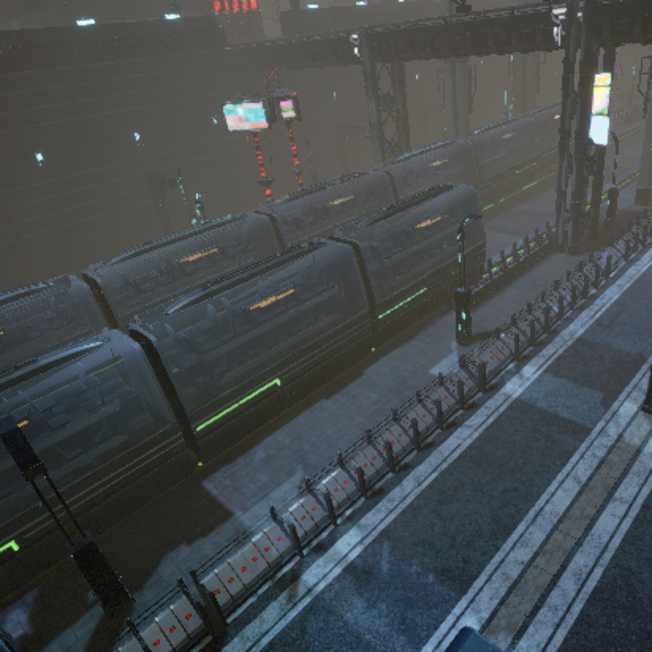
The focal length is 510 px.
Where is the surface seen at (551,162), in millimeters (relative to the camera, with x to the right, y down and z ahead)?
(18895, -13669, 39873)

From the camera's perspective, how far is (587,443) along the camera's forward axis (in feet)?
48.6

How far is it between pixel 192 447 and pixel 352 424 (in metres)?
5.34

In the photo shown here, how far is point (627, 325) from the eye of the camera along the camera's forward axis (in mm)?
19734

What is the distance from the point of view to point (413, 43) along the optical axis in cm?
2779

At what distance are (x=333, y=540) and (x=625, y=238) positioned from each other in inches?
885

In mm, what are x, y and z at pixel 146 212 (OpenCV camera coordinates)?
(-12621, -8200, 38655)

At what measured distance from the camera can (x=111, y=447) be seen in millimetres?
15287

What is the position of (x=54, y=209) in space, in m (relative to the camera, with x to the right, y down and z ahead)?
(-16.99, -7.47, 35.05)

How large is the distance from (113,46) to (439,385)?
3198 centimetres

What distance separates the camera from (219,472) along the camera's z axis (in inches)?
672

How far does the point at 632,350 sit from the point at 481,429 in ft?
24.4

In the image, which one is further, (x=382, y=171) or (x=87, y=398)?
(x=382, y=171)

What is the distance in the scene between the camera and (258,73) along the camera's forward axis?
4084 centimetres

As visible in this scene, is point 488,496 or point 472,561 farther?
point 488,496

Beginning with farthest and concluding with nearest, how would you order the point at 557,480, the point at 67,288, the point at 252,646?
the point at 67,288, the point at 557,480, the point at 252,646

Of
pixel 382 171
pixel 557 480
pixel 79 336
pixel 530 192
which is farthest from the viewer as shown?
pixel 530 192

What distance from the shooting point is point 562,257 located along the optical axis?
26.3 metres

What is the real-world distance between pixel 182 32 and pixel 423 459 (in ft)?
116

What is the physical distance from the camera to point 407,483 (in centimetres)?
1500

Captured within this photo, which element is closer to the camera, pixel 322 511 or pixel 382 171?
pixel 322 511

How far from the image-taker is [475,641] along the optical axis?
20.5ft

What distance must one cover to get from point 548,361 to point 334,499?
9967 millimetres
